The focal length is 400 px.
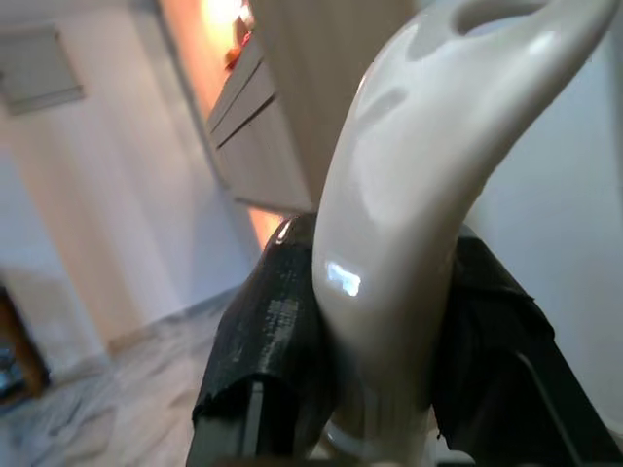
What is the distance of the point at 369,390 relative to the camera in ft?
0.211

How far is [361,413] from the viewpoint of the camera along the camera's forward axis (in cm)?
6.8

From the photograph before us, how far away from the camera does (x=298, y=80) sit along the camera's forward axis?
34.34 inches

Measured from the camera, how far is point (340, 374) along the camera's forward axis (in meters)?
0.064

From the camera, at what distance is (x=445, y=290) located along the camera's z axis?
0.193ft

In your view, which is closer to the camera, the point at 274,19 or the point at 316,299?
the point at 316,299

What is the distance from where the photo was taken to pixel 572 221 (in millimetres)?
811

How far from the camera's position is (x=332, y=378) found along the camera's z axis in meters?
0.063

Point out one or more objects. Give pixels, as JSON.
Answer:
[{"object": "white curved grip", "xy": [408, 195]}]

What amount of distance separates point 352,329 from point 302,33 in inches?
36.32

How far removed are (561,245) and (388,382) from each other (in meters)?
0.944

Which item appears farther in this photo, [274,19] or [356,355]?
[274,19]

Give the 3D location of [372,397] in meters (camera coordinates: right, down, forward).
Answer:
(0.010, 0.028, 0.065)

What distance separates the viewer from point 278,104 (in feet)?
2.961

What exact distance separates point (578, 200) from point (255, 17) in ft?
2.518

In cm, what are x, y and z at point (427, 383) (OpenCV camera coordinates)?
(2.0, 2.6, 6.6)
